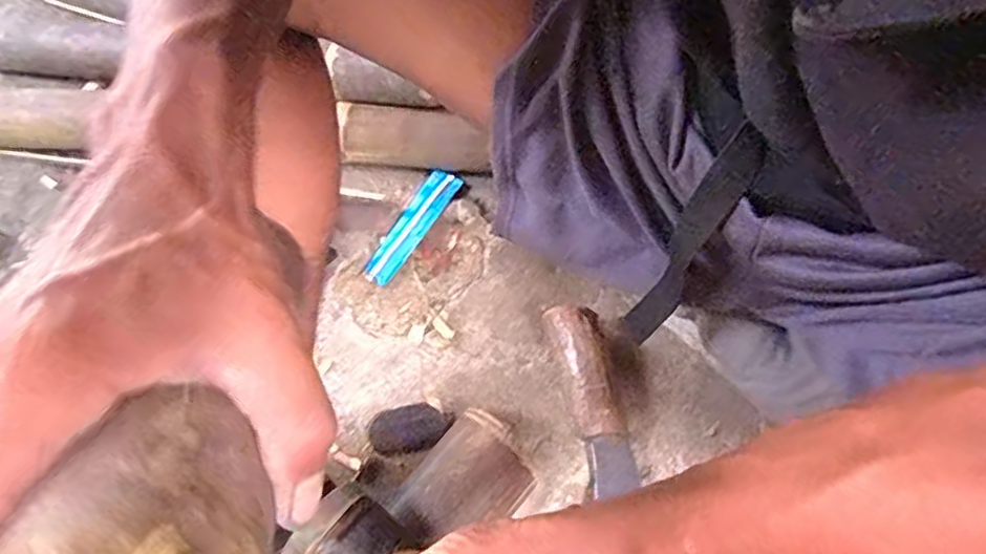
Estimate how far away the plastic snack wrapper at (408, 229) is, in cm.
69.1
